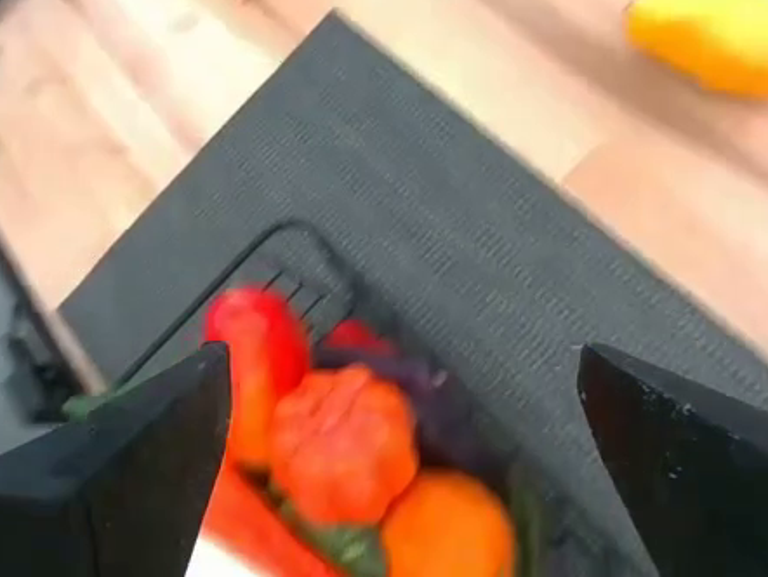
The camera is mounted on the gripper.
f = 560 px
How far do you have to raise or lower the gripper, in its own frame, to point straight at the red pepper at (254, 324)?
down by 7.7 cm
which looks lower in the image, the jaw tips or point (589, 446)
point (589, 446)
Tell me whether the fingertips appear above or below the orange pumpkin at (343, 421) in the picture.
above
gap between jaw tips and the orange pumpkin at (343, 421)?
16.8 cm
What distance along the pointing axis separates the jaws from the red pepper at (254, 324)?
17.3 cm
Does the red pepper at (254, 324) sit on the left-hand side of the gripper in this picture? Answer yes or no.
yes
